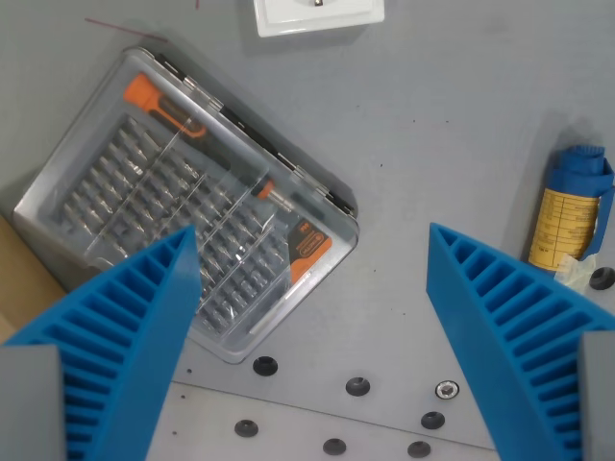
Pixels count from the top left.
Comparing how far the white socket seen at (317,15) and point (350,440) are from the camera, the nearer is the white socket seen at (317,15).
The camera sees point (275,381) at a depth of 16.8 inches.
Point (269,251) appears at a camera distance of 14.0 inches.
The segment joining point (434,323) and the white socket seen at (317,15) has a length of 8.9 inches.
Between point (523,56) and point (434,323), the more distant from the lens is point (434,323).
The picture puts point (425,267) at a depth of 15.2 inches.
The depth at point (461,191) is 14.3 inches.
